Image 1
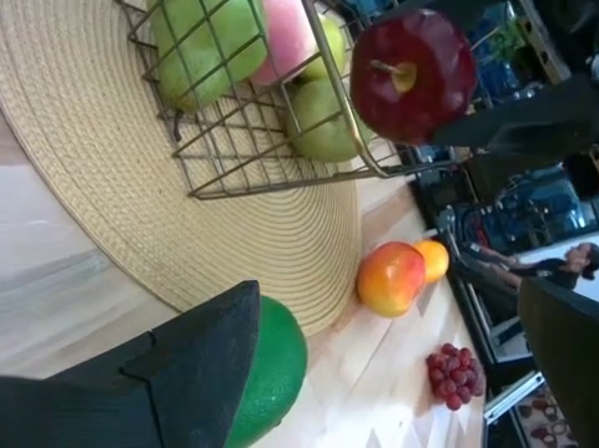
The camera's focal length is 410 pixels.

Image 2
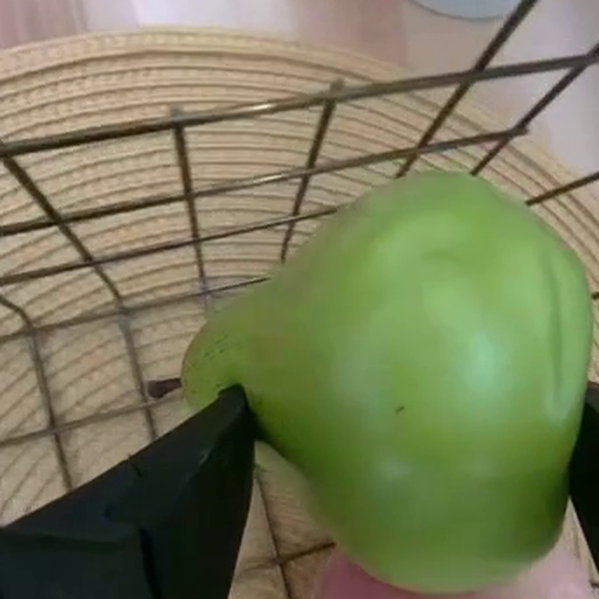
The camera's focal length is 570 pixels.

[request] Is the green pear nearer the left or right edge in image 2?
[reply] Right.
